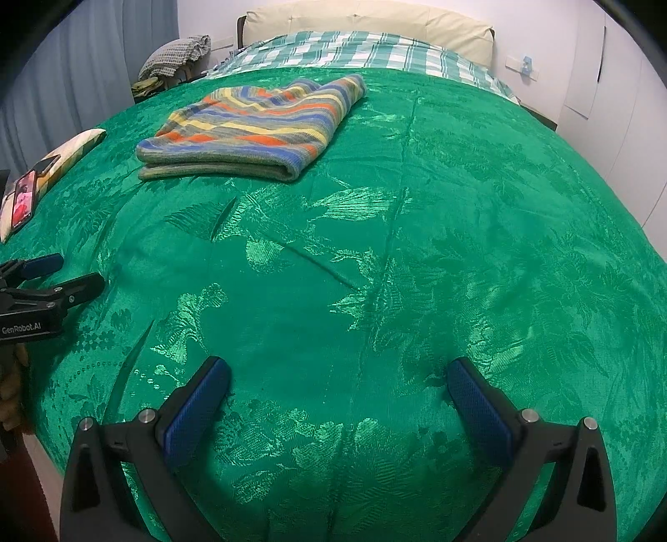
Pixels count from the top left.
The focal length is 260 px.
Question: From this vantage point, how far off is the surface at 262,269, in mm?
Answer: 124

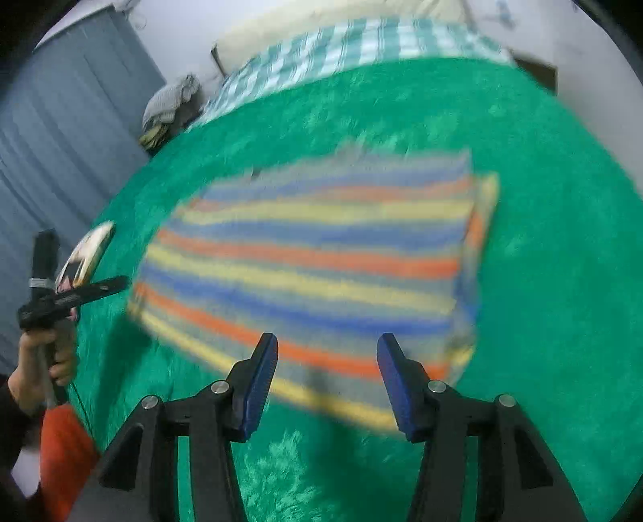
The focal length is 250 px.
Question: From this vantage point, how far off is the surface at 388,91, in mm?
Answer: 374

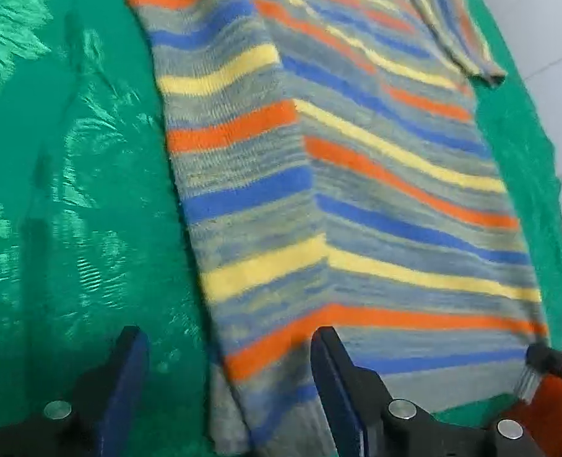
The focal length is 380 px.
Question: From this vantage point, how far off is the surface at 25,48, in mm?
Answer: 120

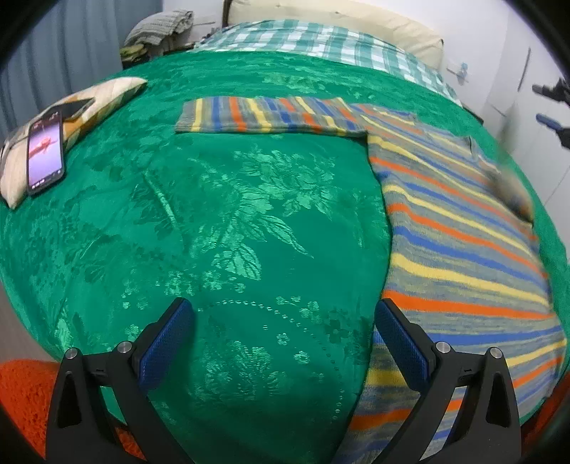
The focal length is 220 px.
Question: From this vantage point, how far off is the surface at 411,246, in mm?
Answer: 150

